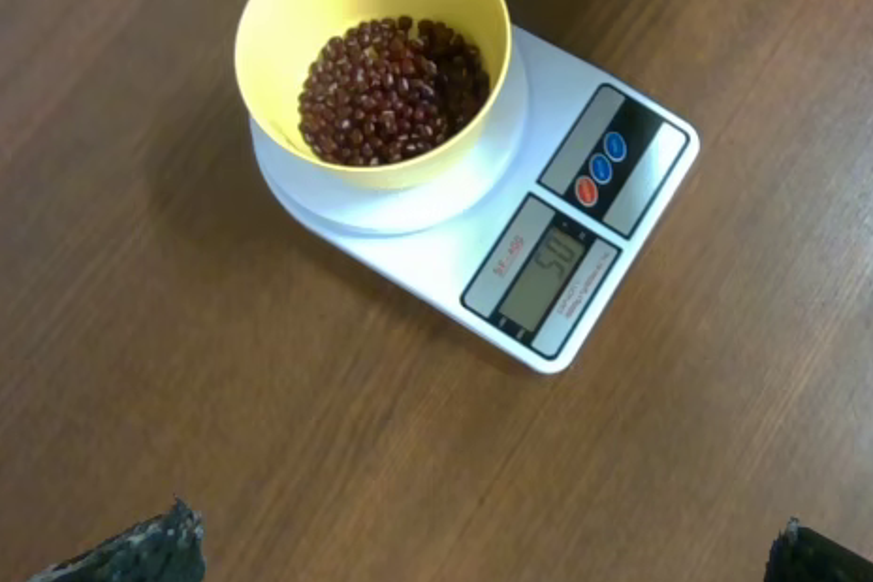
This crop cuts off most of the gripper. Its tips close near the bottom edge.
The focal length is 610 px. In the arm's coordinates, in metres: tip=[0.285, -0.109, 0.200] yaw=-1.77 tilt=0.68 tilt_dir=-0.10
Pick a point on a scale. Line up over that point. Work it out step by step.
Scale: at (507, 242)
Where the gripper would land: (525, 500)
Gap right in the image ≈ -0.008 m
Gap up in the image ≈ 0.126 m
Image right, in the arm's axes = (cos(yaw), sin(yaw)) = (cos(-1.77), sin(-1.77)) = (-0.198, -0.980)
Image up, in the arm's axes = (-sin(yaw), cos(yaw)) = (0.980, -0.198)
Move = gap right * image right + gap up * image up = -0.008 * (-0.198, -0.980) + 0.126 * (0.980, -0.198) = (0.125, -0.017) m
New position = tip + move = (0.285, -0.109) + (0.125, -0.017) = (0.410, -0.126) m
Distance to move = sqrt(0.125^2 + (-0.017)^2) = 0.126 m
Lined up to begin with (within 0.02 m)? 0.126 >= 0.02, so no
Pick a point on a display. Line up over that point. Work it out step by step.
Display: at (544, 274)
Where the gripper would land: (525, 500)
Gap right in the image ≈ 0.010 m
Gap up in the image ≈ 0.110 m
Image right, in the arm's axes = (cos(yaw), sin(yaw)) = (cos(-1.77), sin(-1.77)) = (-0.198, -0.980)
Image up, in the arm's axes = (-sin(yaw), cos(yaw)) = (0.980, -0.198)
Move = gap right * image right + gap up * image up = 0.010 * (-0.198, -0.980) + 0.110 * (0.980, -0.198) = (0.106, -0.032) m
New position = tip + move = (0.285, -0.109) + (0.106, -0.032) = (0.391, -0.141) m
Distance to move = sqrt(0.106^2 + (-0.032)^2) = 0.111 m
Lined up to begin with (within 0.02 m)? 0.111 >= 0.02, so no
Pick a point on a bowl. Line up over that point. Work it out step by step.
Bowl: at (290, 25)
Where the gripper would land: (525, 500)
Gap right in the image ≈ -0.107 m
Gap up in the image ≈ 0.216 m
Image right, in the arm's axes = (cos(yaw), sin(yaw)) = (cos(-1.77), sin(-1.77)) = (-0.198, -0.980)
Image up, in the arm's axes = (-sin(yaw), cos(yaw)) = (0.980, -0.198)
Move = gap right * image right + gap up * image up = -0.107 * (-0.198, -0.980) + 0.216 * (0.980, -0.198) = (0.233, 0.062) m
New position = tip + move = (0.285, -0.109) + (0.233, 0.062) = (0.518, -0.047) m
Distance to move = sqrt(0.233^2 + 0.062^2) = 0.241 m
Lined up to begin with (within 0.02 m)? 0.241 >= 0.02, so no
